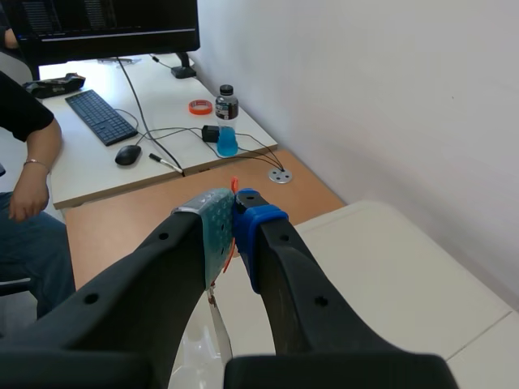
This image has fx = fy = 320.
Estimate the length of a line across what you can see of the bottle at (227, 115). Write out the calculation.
Physical size ≈ 22.6 cm
Edge pixels: (227, 85), (227, 156)
Size in pixels = 156 - 85 = 71 px
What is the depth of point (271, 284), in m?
0.089
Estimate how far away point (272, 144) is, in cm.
109.9
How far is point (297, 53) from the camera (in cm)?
90.8
